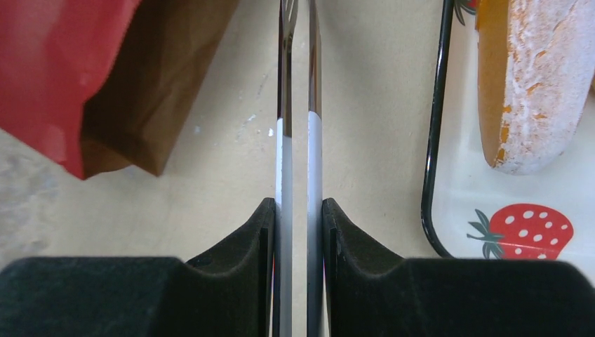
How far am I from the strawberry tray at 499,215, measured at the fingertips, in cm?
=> 15.6 cm
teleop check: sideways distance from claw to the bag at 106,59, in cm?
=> left by 12.2 cm
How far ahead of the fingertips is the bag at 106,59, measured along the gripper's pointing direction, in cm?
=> 9.2 cm
